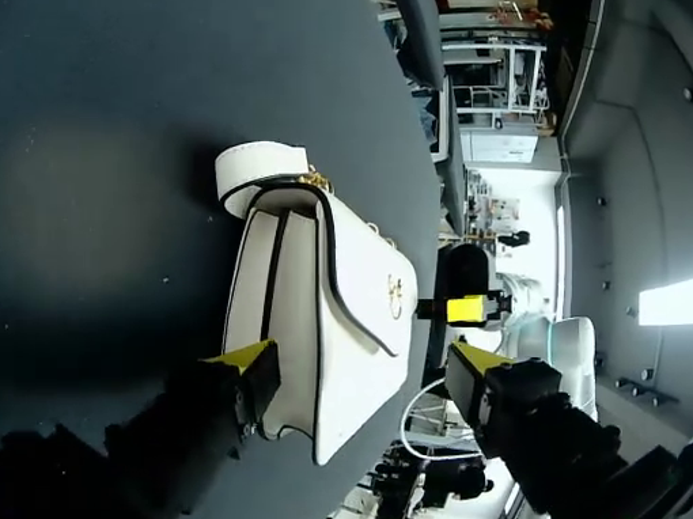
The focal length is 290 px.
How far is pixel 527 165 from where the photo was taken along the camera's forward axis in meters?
4.364

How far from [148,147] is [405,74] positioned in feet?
3.928

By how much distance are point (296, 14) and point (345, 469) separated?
0.488 metres

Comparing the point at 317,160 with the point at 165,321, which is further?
the point at 317,160

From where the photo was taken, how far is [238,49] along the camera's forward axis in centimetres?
12.2

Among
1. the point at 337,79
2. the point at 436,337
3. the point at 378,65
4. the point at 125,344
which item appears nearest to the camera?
the point at 125,344

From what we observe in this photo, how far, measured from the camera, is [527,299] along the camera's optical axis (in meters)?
0.427

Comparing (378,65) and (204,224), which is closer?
(204,224)

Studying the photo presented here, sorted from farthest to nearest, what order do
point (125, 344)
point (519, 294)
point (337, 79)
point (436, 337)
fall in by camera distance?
point (436, 337) > point (519, 294) > point (337, 79) > point (125, 344)

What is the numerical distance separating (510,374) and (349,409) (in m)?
0.099

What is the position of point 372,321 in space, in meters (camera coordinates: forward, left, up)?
(0.163, -0.015, -0.036)

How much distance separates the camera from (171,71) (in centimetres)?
9.1

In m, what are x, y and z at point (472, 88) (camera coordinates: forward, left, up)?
(3.026, -1.630, 2.227)

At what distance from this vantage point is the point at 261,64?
5.60 inches

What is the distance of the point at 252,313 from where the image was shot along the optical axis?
0.136 m

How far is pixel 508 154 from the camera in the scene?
4.041 meters

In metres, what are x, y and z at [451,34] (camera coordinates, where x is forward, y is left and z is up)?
(2.210, -1.093, 2.384)

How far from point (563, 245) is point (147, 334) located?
20.712ft

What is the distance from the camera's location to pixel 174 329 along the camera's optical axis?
112 millimetres

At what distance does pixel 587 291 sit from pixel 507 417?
595.6 cm

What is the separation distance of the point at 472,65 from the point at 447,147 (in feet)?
7.780

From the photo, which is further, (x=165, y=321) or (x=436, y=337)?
(x=436, y=337)

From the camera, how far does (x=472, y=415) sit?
8.3 centimetres
